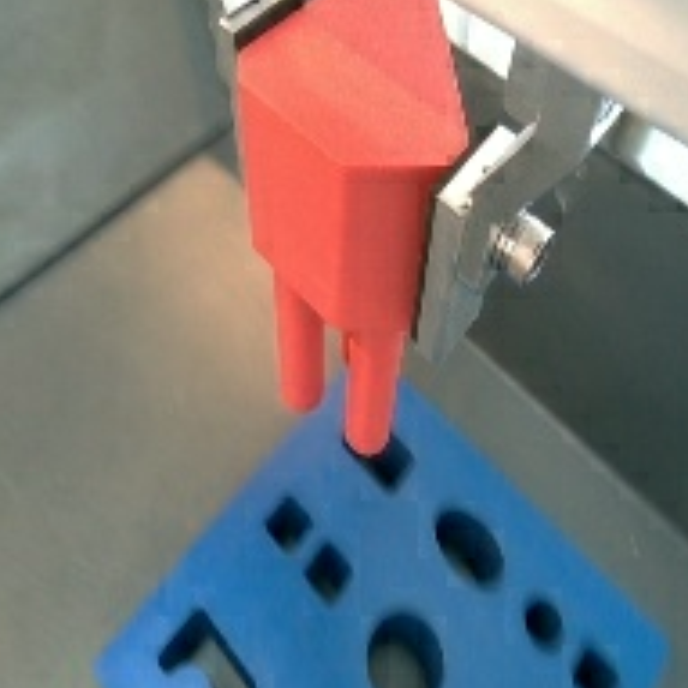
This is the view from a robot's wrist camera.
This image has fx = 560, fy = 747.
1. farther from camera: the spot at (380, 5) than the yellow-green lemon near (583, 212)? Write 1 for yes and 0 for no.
Yellow-green lemon not visible.
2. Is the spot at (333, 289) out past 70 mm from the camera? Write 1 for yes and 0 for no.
1
